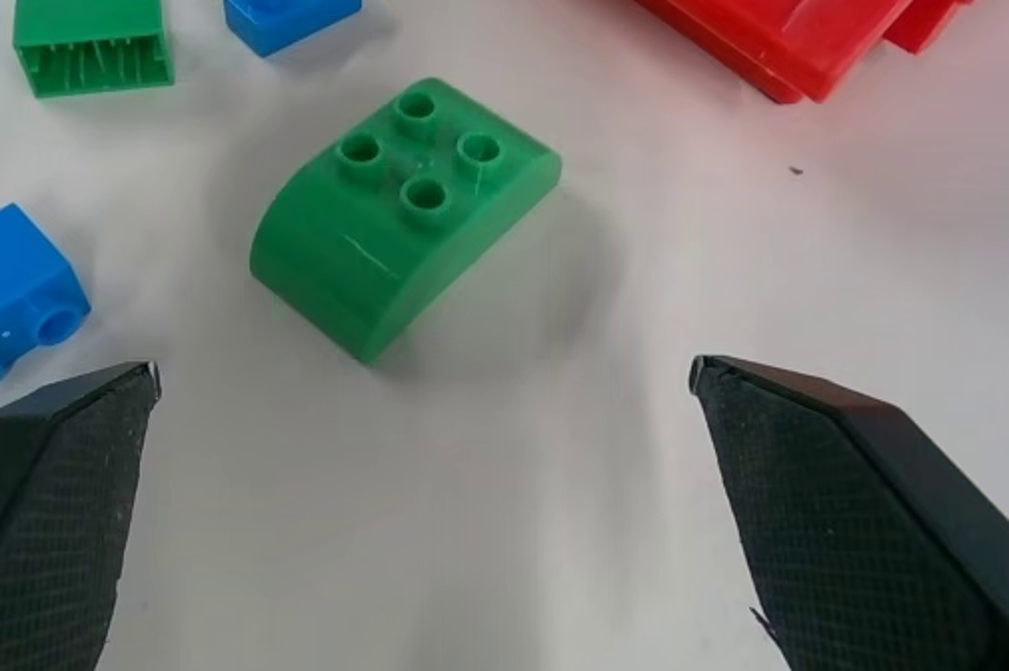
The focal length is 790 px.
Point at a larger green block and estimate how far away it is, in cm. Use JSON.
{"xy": [400, 206], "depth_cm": 14.8}
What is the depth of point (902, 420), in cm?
7.4
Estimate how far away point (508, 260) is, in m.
0.169
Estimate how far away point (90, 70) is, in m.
0.186
